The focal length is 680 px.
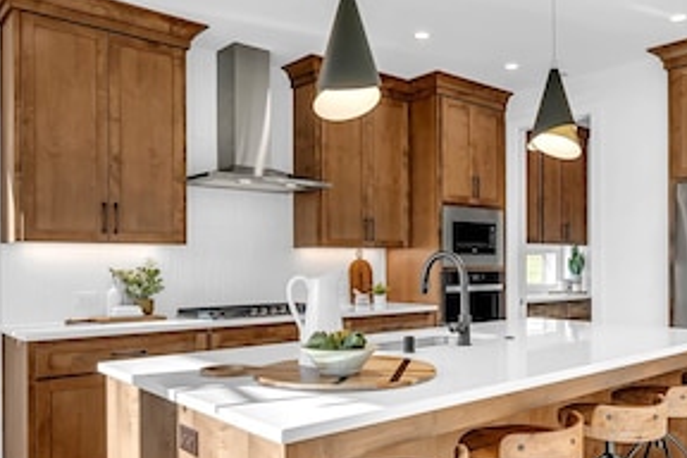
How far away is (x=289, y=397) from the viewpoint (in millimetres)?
1697

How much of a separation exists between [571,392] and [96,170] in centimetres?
285

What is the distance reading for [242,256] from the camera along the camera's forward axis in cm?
486

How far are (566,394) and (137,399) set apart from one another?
1.40 metres

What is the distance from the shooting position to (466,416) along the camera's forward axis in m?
1.94

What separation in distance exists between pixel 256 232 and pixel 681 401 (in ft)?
10.4

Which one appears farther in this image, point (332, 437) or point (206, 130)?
point (206, 130)

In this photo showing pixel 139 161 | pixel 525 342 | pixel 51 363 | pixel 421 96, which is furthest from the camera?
pixel 421 96

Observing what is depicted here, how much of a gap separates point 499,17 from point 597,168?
5.37 feet

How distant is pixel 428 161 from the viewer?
5351 mm

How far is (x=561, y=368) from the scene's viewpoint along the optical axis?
6.78ft

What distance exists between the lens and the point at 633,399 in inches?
103

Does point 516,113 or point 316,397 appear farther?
point 516,113

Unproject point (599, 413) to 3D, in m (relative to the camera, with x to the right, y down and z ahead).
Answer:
(0.93, 0.67, 2.34)

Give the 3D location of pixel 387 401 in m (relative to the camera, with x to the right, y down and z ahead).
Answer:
(0.11, 0.42, 1.62)

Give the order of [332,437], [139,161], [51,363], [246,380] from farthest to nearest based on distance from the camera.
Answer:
[139,161] → [51,363] → [246,380] → [332,437]

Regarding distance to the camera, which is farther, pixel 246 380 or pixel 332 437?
pixel 246 380

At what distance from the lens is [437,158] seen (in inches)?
208

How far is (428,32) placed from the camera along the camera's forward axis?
14.4 ft

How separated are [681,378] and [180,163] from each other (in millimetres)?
3020

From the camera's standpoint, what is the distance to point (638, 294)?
4.82 metres

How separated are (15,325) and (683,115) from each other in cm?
422

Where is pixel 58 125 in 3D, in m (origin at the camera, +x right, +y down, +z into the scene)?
(-1.49, -0.54, 3.86)
